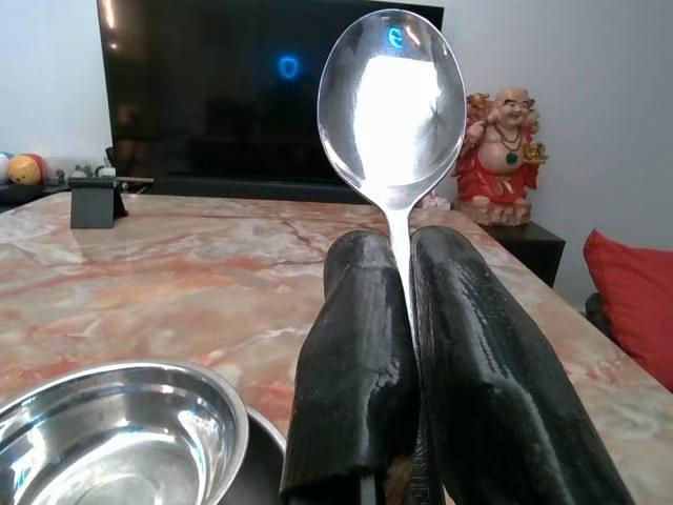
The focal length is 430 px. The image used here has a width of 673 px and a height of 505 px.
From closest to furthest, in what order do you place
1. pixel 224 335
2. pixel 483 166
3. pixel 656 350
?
pixel 224 335, pixel 656 350, pixel 483 166

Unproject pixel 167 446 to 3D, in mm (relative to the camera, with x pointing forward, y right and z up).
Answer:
(260, -103, -120)

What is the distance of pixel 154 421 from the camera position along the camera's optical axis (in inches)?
10.58

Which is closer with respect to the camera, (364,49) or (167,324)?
(364,49)

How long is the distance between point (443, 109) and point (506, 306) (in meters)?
0.070

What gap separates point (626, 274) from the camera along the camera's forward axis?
90.5 centimetres

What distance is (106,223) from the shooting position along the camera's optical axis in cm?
69.5

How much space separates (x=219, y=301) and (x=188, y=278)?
0.256 ft

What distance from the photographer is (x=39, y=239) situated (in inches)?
25.05

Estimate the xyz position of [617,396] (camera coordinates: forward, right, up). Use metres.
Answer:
(0.370, 0.245, -0.127)

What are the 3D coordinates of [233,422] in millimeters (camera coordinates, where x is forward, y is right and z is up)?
(242, -58, -98)

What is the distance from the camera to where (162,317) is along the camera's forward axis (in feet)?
1.448

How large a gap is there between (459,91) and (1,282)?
0.575 meters

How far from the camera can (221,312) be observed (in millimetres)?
455

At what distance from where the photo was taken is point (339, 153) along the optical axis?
4.78 inches

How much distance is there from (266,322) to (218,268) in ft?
0.522

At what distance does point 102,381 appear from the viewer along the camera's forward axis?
0.271 metres

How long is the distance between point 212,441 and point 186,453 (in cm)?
2.2

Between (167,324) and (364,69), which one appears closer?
(364,69)

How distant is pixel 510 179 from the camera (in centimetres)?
149.4

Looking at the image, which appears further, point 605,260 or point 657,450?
point 605,260

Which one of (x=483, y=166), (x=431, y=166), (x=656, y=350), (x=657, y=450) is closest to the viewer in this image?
(x=431, y=166)

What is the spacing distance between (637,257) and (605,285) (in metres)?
0.099
